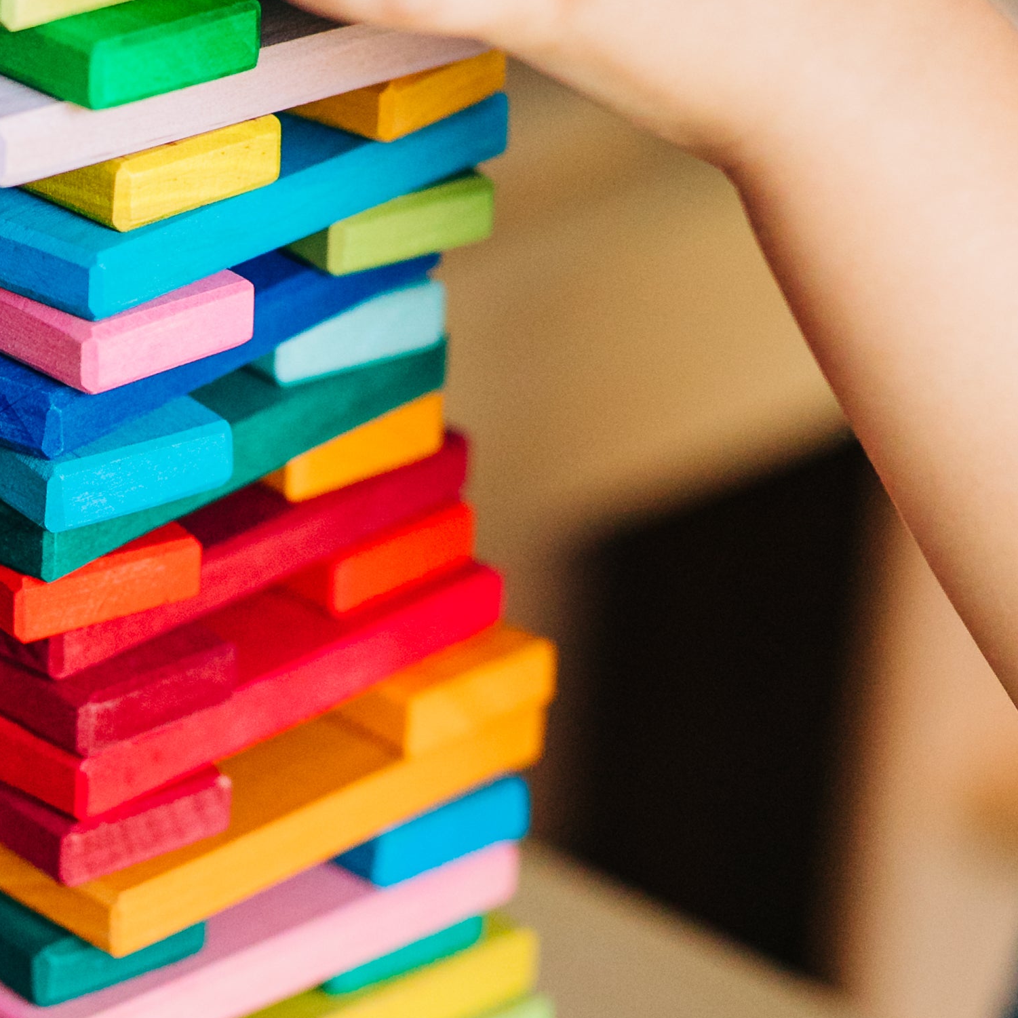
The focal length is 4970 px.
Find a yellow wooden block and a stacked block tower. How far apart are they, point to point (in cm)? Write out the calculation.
Yellow wooden block: at (272, 825), depth ≈ 57.5 cm
Stacked block tower: at (79, 496), depth ≈ 54.0 cm
Difference in the image plane ≈ 4.6 cm
Depth difference = 57.5 − 54.0 = 3.5 cm
Distance = √(difference in the image plane² + depth difference²) = √(4.6² + 3.5²) = 5.8 cm
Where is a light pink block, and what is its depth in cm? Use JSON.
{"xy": [226, 966], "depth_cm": 57.6}
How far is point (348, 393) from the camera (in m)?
0.58
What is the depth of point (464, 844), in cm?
59.9
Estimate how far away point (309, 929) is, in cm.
58.5
